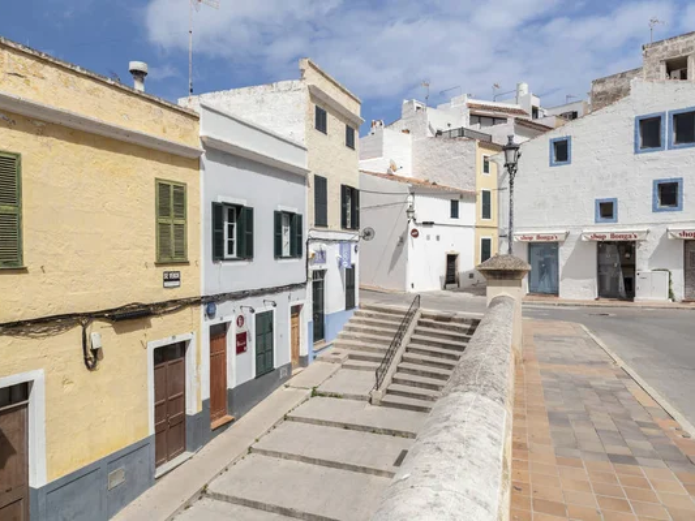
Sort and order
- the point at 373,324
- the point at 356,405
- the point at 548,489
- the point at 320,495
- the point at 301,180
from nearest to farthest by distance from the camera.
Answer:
the point at 548,489
the point at 320,495
the point at 356,405
the point at 301,180
the point at 373,324

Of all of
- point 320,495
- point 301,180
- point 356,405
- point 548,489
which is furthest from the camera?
point 301,180

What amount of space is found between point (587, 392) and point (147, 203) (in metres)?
8.66

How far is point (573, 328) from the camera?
538 inches

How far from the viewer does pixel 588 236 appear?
2319 centimetres

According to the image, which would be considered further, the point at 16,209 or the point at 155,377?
the point at 155,377

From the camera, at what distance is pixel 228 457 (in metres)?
10.4

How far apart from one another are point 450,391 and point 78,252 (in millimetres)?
7182

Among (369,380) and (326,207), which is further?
(326,207)

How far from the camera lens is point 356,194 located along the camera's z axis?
777 inches

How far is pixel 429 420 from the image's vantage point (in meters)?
3.03

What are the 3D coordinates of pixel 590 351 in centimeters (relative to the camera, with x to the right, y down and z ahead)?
(547, 204, 1032)

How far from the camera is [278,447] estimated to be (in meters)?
10.8

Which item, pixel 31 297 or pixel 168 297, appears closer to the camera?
pixel 31 297

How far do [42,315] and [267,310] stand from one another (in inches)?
260

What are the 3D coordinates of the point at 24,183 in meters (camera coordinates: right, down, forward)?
(-4.97, -1.19, 7.31)

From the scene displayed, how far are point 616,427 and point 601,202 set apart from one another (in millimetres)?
20891

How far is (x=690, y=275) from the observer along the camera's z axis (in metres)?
21.3

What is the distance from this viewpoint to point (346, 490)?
30.0 feet

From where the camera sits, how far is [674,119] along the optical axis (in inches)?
843

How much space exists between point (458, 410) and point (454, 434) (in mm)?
388

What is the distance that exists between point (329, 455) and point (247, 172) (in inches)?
292

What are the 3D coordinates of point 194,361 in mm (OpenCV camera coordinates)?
(-3483, 2312, 10766)
